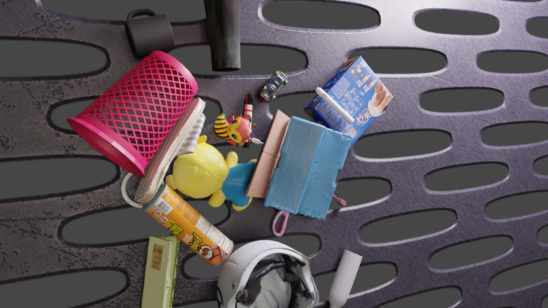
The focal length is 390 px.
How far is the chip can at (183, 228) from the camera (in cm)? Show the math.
Opposite edges: (154, 195), (227, 257)
True span across the line of sight: about 21.9 cm
Span in the image = sqrt((227 - 154)^2 + (257 - 195)^2) = 96 px
Depth = focal length * true span / span in the image = 390 * 21.9 / 96 = 89.0 cm
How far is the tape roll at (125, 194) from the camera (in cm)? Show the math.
Opposite edges: (126, 174), (164, 183)
True span across the line of sight: about 8.8 cm
Span in the image = sqrt((164 - 126)^2 + (183 - 174)^2) = 39 px
Depth = focal length * true span / span in the image = 390 * 8.8 / 39 = 88.0 cm
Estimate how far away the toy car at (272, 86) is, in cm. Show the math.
Opposite edges: (283, 73), (262, 101)
True span across the line of sight: about 9.0 cm
Span in the image = sqrt((283 - 262)^2 + (101 - 73)^2) = 35 px
Depth = focal length * true span / span in the image = 390 * 9.0 / 35 = 100.3 cm
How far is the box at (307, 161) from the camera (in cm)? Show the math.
Opposite edges: (322, 125), (294, 214)
True span across the line of sight: about 23.0 cm
Span in the image = sqrt((322 - 294)^2 + (214 - 125)^2) = 93 px
Depth = focal length * true span / span in the image = 390 * 23.0 / 93 = 96.5 cm
